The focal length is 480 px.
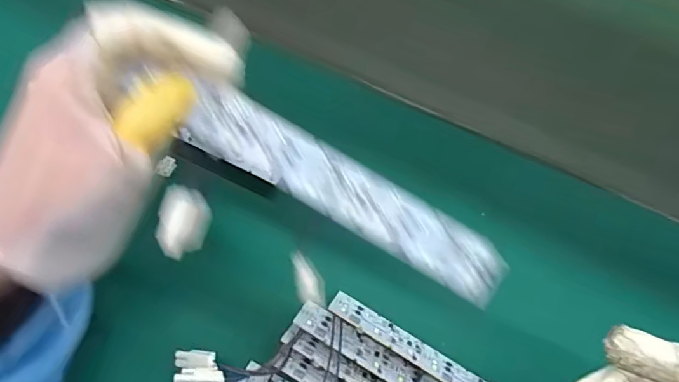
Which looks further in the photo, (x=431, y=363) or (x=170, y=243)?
(x=431, y=363)

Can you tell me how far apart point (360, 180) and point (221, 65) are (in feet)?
0.270

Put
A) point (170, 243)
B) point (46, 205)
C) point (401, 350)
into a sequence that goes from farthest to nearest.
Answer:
point (401, 350), point (170, 243), point (46, 205)

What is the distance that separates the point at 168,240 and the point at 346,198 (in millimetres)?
86

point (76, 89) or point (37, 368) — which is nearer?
point (76, 89)

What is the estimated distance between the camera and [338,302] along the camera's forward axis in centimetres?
30.5

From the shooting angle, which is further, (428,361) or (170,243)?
(428,361)

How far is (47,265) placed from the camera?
20.8 centimetres

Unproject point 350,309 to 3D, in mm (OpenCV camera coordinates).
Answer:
(7, 74, 303)

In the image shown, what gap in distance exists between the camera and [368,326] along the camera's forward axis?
0.974 feet

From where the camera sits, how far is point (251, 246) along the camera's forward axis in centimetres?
34.5

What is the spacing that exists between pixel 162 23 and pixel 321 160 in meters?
0.089

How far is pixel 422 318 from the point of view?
975 millimetres

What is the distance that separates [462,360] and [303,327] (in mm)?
788

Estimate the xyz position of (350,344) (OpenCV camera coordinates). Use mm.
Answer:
(7, 95, 298)

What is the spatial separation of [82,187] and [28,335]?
9.7 centimetres

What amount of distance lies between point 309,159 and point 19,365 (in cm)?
17.5

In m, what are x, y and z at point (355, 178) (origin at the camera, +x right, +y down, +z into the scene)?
(0.007, -0.006, 0.227)

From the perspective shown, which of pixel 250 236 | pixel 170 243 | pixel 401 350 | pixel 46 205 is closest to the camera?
pixel 46 205

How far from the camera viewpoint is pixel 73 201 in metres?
0.199

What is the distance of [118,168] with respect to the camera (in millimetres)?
201

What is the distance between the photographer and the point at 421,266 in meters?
0.225

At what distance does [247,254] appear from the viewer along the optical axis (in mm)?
345
